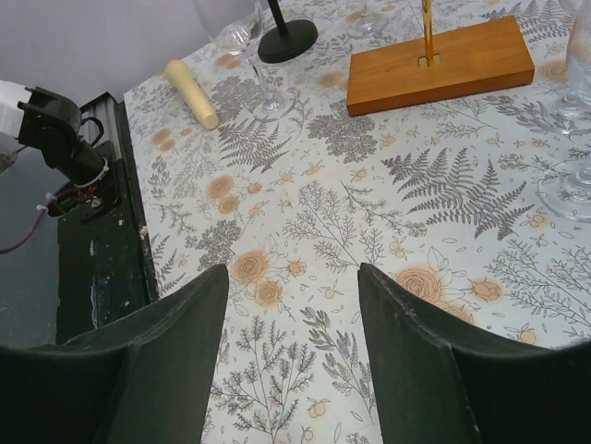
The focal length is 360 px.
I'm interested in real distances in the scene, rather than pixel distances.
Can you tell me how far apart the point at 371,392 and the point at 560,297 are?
16.1cm

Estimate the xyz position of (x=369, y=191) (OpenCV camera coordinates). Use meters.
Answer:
(0.081, -0.037, 0.396)

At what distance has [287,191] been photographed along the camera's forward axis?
1.442 feet

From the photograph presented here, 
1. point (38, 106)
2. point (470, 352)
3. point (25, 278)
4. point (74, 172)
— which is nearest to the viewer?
point (470, 352)

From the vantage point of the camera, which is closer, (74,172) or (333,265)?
(333,265)

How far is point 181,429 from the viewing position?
9.1cm

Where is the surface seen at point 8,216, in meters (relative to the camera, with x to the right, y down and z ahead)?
(-0.517, -0.016, 0.645)

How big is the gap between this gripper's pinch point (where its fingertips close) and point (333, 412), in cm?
18.4

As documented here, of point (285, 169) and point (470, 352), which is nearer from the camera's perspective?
point (470, 352)

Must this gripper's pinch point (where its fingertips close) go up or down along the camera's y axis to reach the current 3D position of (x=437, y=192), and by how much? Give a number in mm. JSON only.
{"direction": "up", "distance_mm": 53}

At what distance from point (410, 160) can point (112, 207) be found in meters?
0.433

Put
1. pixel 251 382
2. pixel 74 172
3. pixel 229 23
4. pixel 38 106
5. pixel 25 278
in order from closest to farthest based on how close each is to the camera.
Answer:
pixel 251 382, pixel 229 23, pixel 38 106, pixel 25 278, pixel 74 172

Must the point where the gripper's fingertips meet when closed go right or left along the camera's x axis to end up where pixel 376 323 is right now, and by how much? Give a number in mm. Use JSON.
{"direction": "right", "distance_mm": 27}

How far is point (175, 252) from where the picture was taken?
442mm

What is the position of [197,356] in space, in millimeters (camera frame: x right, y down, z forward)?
(-29, 38, 105)

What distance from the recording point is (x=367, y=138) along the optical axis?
447 millimetres

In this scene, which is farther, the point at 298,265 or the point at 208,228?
the point at 208,228

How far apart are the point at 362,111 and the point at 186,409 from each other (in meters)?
0.438

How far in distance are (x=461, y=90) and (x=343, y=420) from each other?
37.8cm

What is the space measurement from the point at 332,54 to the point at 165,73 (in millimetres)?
321

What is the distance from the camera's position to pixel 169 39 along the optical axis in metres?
0.790

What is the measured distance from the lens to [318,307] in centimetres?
33.7

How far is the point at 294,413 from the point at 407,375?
0.236m

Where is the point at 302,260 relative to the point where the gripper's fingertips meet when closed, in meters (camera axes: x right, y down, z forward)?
(0.008, 0.016, 0.225)

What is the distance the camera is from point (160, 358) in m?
0.077

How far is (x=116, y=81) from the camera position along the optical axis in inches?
31.65

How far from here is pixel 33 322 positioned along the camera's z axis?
18.02 inches
